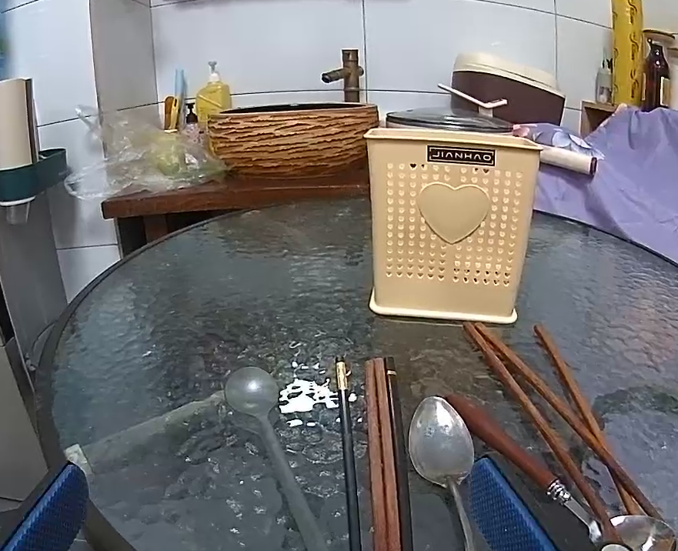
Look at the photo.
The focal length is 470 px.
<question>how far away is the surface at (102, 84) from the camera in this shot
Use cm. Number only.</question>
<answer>87.3</answer>
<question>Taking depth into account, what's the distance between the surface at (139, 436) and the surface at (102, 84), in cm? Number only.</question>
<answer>88.6</answer>
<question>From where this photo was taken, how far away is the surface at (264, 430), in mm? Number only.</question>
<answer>279</answer>
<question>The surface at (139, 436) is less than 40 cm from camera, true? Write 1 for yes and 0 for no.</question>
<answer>1</answer>
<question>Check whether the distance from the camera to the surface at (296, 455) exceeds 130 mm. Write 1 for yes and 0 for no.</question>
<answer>1</answer>
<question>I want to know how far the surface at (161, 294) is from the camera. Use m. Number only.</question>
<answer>0.468</answer>
